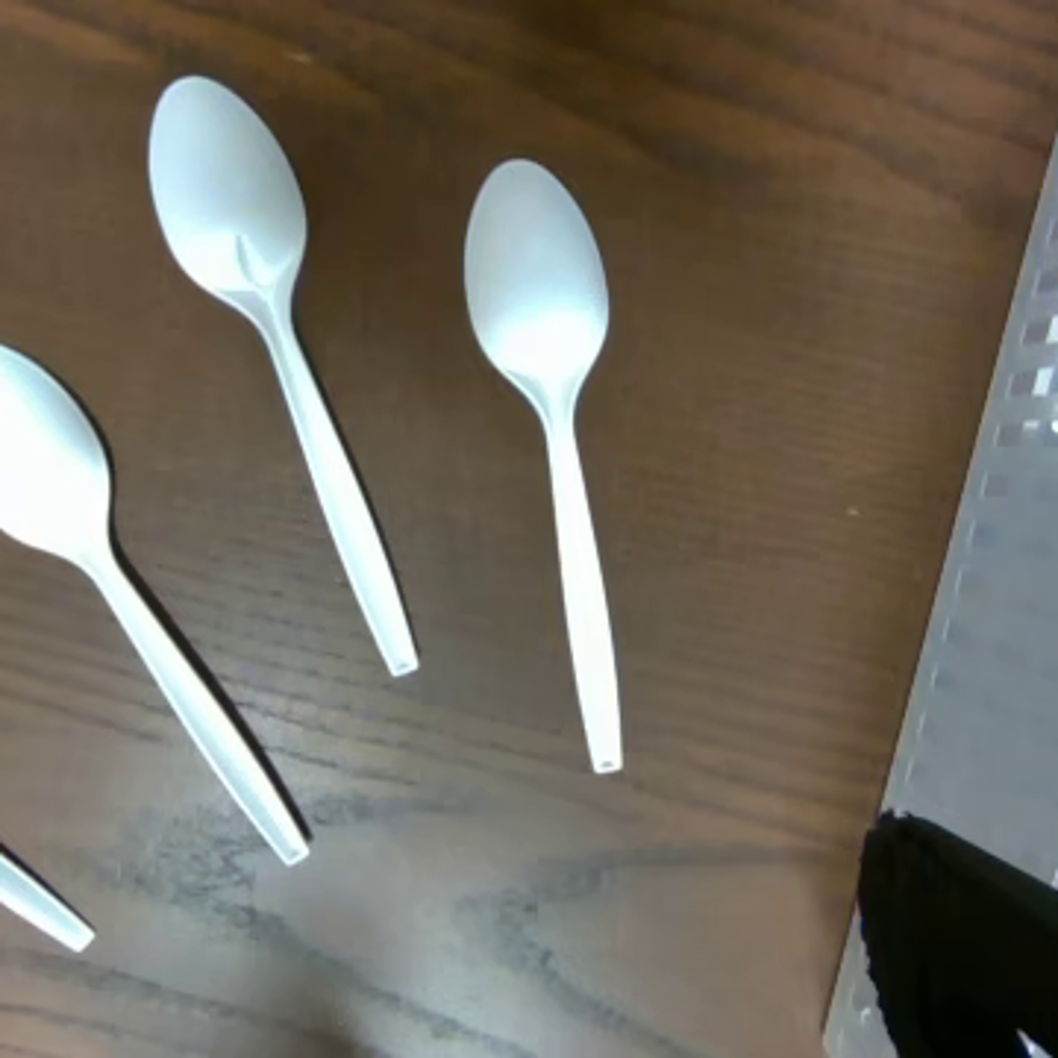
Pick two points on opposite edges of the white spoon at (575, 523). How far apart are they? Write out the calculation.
Real size ≈ 16.9 cm
Edges: (515, 161), (616, 767)
Apparent size = sqrt((616 - 515)^2 + (767 - 161)^2) = 614 px
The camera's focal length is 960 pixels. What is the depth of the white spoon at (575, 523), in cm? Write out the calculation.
Depth = focal length * real size / apparent size = 960 * 16.9 / 614 = 26.4 cm
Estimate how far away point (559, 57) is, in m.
0.252
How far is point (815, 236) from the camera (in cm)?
25.8
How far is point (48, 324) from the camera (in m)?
0.256
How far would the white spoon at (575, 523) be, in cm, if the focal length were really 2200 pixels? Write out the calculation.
Depth = focal length * real size / apparent size = 2200 * 16.9 / 614 = 60.6 cm
